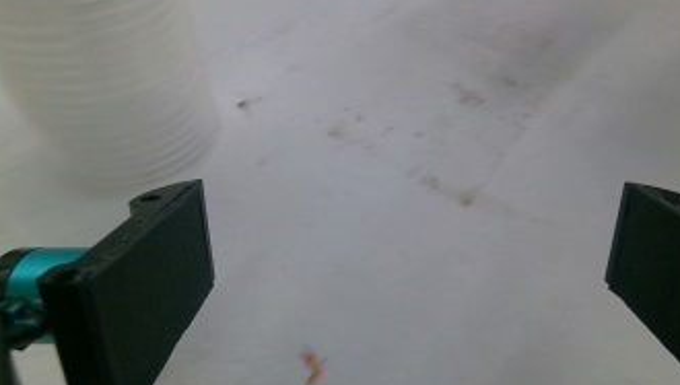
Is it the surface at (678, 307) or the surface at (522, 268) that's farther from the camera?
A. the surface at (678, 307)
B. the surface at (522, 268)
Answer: B
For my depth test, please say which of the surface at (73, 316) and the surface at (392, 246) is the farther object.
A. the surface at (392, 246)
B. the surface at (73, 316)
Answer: A
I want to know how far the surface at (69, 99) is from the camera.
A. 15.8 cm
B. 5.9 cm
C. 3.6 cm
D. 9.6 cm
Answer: A
